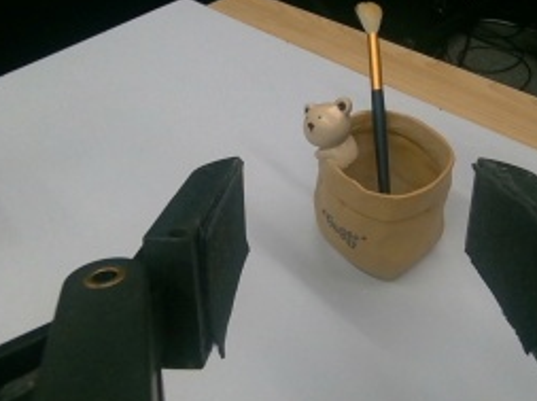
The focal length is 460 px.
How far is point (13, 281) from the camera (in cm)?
31.0
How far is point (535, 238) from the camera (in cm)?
7.8
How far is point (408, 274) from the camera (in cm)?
29.2
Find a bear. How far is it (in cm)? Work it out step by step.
Pixel: (325, 121)
Endpoints: (325, 102), (334, 161)
Apparent span = √((334 − 325)² + (161 − 102)²) = 60 px
Physical span ≈ 3.3 cm
Depth = focal length × physical span / apparent span = 460 × 3.3 / 60 = 25.3 cm
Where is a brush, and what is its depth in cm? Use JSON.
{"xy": [370, 11], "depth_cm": 28.1}
